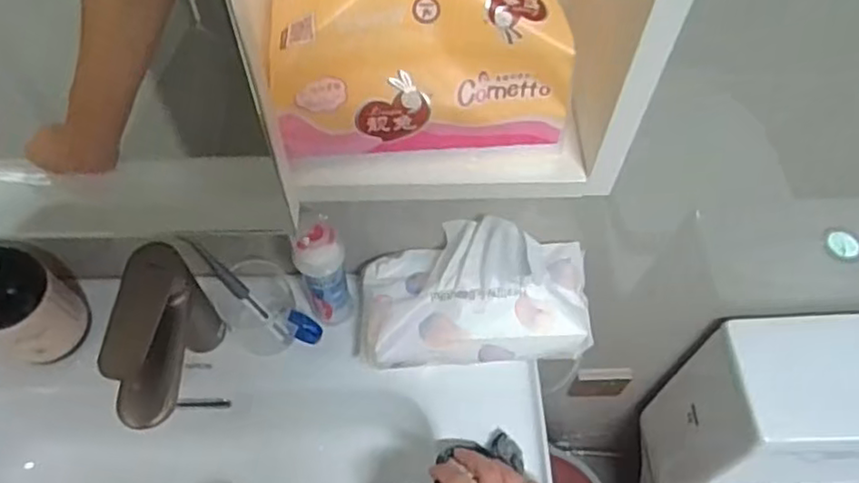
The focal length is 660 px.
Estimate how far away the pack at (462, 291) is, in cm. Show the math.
Opposite edges: (361, 295), (585, 285)
True size ≈ 21.2 cm
Apparent size = √((585 - 361)² + (295 - 285)²) = 224 px
Depth = focal length × true size / apparent size = 660 × 21.2 / 224 = 62.5 cm
